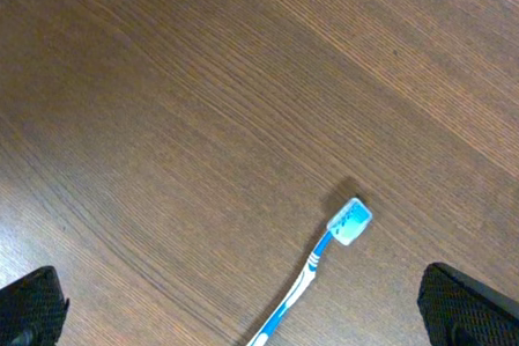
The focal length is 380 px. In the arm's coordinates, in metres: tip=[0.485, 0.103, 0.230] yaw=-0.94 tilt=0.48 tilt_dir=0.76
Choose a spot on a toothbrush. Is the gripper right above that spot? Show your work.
Toothbrush: at (349, 222)
Where the gripper would land: (263, 195)
Offset right in the image ~ 0.073 m
Offset up in the image ~ -0.020 m
Image right, in the arm's axes = (cos(yaw), sin(yaw)) = (cos(-0.94), sin(-0.94)) = (0.590, -0.808)
Image up, in the arm's axes = (-sin(yaw), cos(yaw)) = (0.808, 0.590)
Move = offset right * image right + offset up * image up = 0.073 * (0.590, -0.808) + (-0.020) * (0.808, 0.590) = (0.027, -0.071) m
Target = tip + move = (0.485, 0.103) + (0.027, -0.071) = (0.512, 0.032) m
Distance to move = sqrt(0.027**2 + (-0.071)**2) = 0.076 m
Lined up (within 0.02 m)? 0.076 >= 0.02, so no
